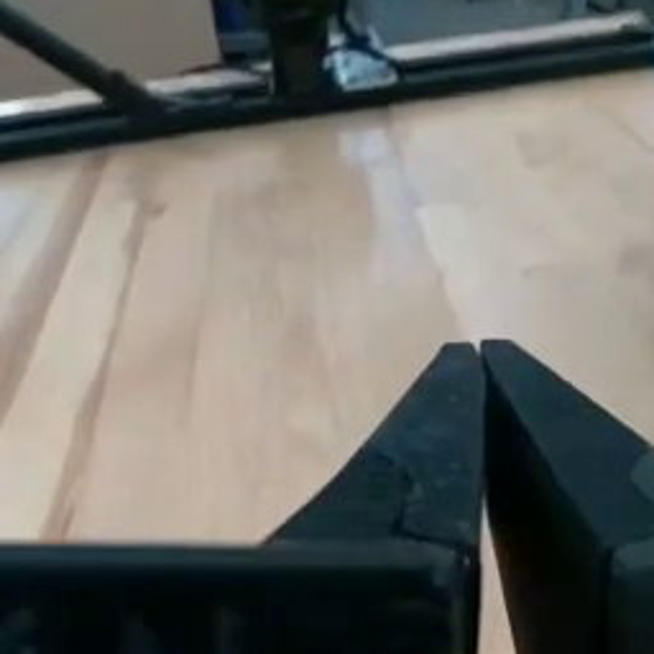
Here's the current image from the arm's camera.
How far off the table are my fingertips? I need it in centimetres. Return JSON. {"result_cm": 19.4}
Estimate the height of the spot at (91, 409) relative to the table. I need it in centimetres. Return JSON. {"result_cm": 0.0}
